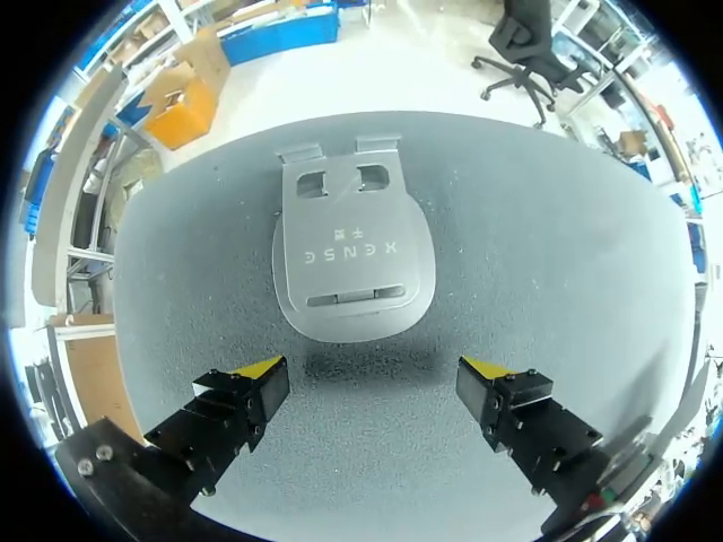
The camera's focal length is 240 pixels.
distance camera to pixel (x=211, y=224) (m): 0.12
true distance the grey phone stand seen at (x=351, y=265) to pixel (x=211, y=224) (m): 0.10
the grey phone stand seen at (x=351, y=265) depth value (m): 0.10
farther from viewpoint pixel (x=390, y=166) vs pixel (x=406, y=76): pixel (x=406, y=76)
pixel (x=397, y=177) depth (from camera) (m): 0.11
straight-line distance pixel (x=348, y=264) to pixel (x=406, y=76) (m): 1.46
